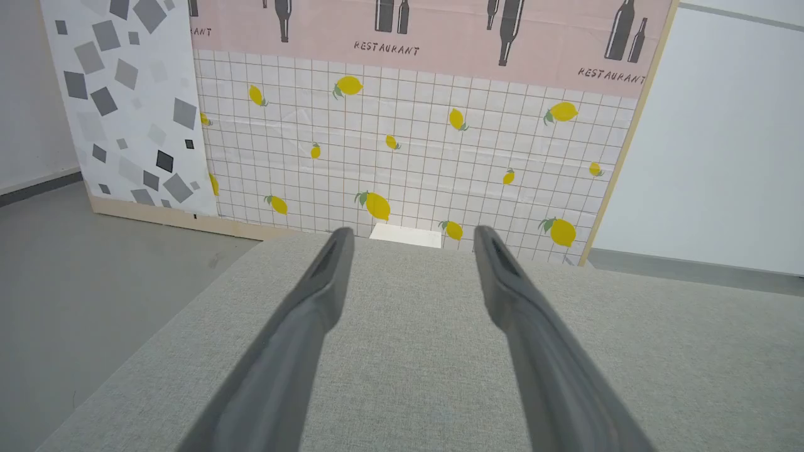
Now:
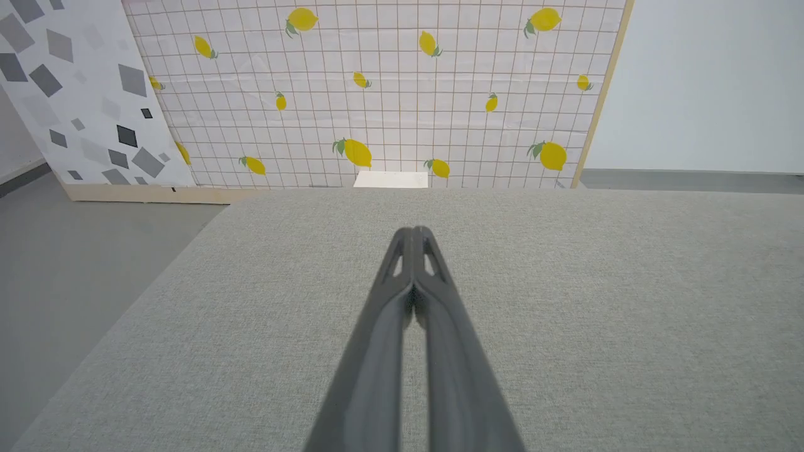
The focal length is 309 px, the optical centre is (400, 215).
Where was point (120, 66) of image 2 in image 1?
[177, 100]
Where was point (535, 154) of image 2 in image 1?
[546, 229]
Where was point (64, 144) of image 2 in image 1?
[103, 159]
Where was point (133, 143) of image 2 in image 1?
[169, 168]
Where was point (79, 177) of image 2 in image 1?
[107, 191]
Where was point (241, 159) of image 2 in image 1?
[267, 197]
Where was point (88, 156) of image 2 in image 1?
[123, 173]
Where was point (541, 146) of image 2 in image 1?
[552, 222]
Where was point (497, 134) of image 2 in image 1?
[511, 205]
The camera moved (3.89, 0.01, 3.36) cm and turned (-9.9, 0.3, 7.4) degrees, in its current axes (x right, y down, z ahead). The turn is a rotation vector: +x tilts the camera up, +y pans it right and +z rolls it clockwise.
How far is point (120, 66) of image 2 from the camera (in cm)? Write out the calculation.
In image 1: (177, 100)
Lens distortion: too large to triangulate
Depth by eye ≈ 83.3 cm
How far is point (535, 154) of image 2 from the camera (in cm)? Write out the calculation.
In image 1: (546, 229)
Lens distortion: small
With the camera's turn undone = (546, 229) rotated by (9.9, -0.3, -7.4) degrees = (543, 156)
Parallax in x = 543 − 535 = 8 px, too small to triangulate
Depth by eye ≈ 91.7 cm
